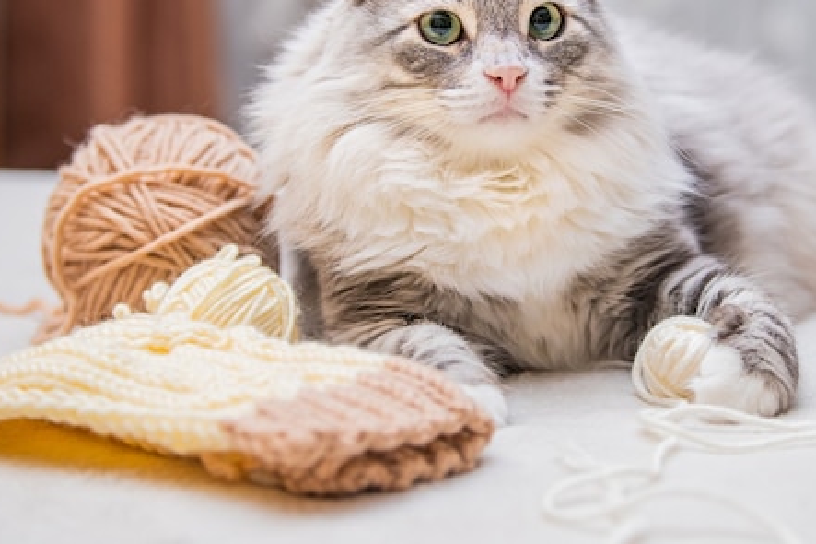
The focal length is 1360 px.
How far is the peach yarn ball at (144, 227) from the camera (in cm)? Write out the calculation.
Opposite edges: (40, 249), (276, 250)
True span ~ 10.4 cm
Apparent span = sqrt((276 - 40)**2 + (250 - 249)**2) = 236 px
Depth = focal length * true span / apparent span = 1360 * 10.4 / 236 = 59.9 cm
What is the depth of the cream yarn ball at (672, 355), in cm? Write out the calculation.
Opposite edges: (672, 316), (672, 403)
True span ~ 3.3 cm
Apparent span = 403 - 316 = 87 px
Depth = focal length * true span / apparent span = 1360 * 3.3 / 87 = 51.6 cm
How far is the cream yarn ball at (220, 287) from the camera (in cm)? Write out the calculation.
Opposite edges: (142, 299), (300, 329)
True span ~ 6.5 cm
Apparent span = sqrt((300 - 142)**2 + (329 - 299)**2) = 161 px
Depth = focal length * true span / apparent span = 1360 * 6.5 / 161 = 54.9 cm
